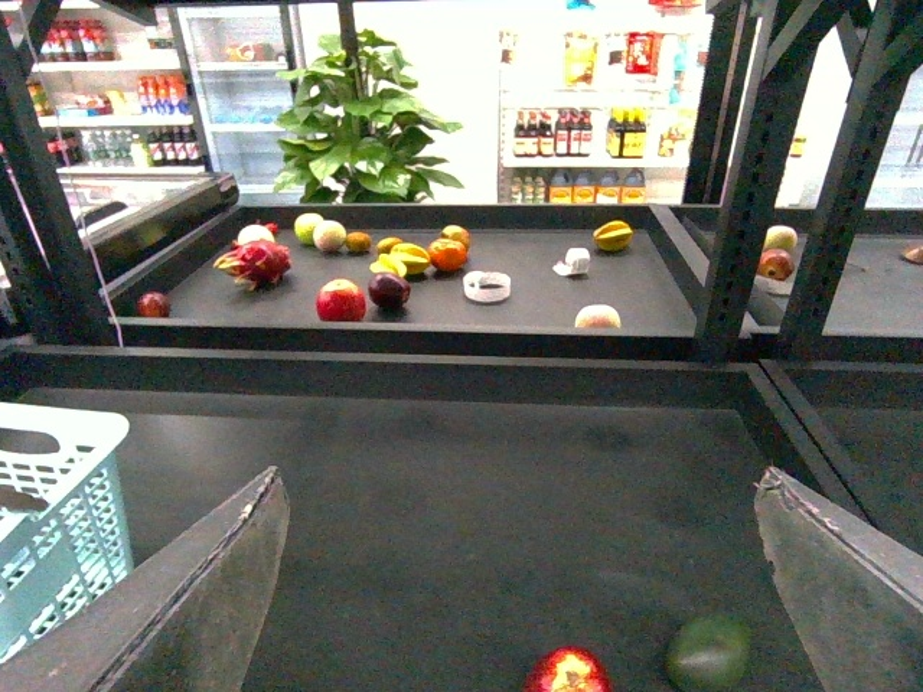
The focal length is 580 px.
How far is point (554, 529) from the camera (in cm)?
66.4
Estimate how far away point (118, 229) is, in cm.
118.6
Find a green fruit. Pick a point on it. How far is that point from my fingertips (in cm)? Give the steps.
Where the fingertips would meet: pixel (507, 481), depth ≈ 10.0 cm
Green fruit: pixel (708, 652), depth ≈ 47.6 cm
Forward = object depth − fingertip depth = 47.6 − 10.0 = 37.6 cm
Right of the fingertips ≈ 19.8 cm
Down from the fingertips ≈ 22.8 cm
Total distance = √(forward² + right² + down²) = √(37.6² + 19.8² + 22.8²) = 48.2 cm
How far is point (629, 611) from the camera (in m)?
0.570
